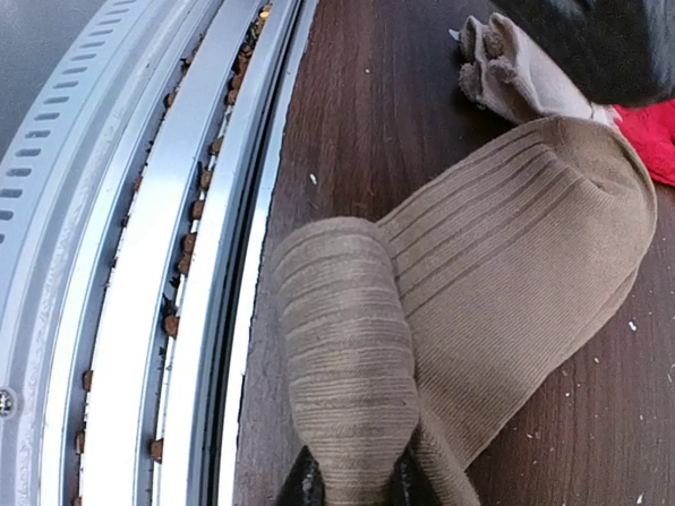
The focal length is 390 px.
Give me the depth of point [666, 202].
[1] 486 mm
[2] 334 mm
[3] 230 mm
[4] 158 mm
4
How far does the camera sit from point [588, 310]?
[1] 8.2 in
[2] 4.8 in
2
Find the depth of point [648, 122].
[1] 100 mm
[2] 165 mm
2
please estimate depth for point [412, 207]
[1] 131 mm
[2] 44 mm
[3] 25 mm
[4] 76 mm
1
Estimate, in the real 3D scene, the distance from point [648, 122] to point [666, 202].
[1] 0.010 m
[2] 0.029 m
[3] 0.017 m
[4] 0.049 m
4
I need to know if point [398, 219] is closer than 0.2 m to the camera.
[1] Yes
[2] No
1
